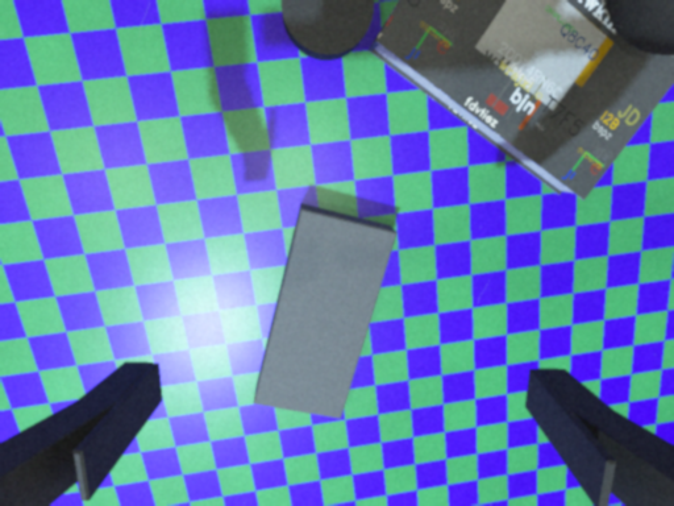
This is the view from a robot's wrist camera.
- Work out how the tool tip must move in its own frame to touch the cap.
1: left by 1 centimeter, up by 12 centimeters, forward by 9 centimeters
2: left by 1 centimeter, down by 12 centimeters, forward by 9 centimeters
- 1
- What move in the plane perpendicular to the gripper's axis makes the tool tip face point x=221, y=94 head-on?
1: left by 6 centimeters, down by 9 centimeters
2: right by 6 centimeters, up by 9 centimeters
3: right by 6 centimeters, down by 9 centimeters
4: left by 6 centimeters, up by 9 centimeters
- 4
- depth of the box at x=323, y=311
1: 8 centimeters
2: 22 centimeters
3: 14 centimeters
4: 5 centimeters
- 2
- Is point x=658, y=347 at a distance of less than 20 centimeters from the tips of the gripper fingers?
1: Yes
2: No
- 2
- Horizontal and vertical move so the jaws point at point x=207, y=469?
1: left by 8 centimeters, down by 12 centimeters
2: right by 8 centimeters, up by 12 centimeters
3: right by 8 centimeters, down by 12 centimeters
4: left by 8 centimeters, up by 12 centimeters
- 1
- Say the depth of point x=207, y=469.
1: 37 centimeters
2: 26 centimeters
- 2
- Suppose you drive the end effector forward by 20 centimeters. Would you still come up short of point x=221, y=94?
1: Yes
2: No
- 2
